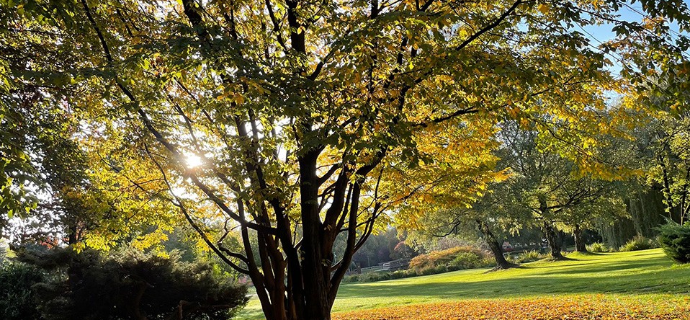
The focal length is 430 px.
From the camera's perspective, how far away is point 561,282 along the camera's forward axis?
1502cm

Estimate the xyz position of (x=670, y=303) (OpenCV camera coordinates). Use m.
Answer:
(5.90, 2.61, 7.82)

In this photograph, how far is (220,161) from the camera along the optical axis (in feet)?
19.8

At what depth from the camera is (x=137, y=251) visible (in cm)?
1181

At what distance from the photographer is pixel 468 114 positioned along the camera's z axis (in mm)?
6132

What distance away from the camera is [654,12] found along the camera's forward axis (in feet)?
14.1

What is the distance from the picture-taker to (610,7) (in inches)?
205

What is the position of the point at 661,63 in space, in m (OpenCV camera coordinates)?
(3.40, -1.03, 4.64)

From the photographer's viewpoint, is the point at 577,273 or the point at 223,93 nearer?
the point at 223,93

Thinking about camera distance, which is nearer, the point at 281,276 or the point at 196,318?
the point at 281,276

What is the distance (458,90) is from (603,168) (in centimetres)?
240

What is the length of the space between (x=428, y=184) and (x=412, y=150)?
329cm

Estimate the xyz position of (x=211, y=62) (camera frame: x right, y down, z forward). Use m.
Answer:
(-1.19, -0.87, 3.81)

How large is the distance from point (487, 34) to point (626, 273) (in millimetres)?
13327

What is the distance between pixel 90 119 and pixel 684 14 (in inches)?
310

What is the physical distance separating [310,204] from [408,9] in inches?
113

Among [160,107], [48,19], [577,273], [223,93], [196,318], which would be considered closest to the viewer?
[48,19]

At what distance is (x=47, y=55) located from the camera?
6755mm

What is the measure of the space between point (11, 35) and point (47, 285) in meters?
6.95

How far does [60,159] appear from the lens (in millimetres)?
9616

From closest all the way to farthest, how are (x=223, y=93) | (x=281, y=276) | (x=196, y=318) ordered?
(x=223, y=93), (x=281, y=276), (x=196, y=318)

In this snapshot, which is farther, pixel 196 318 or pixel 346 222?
pixel 196 318

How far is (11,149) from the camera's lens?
3.78 meters
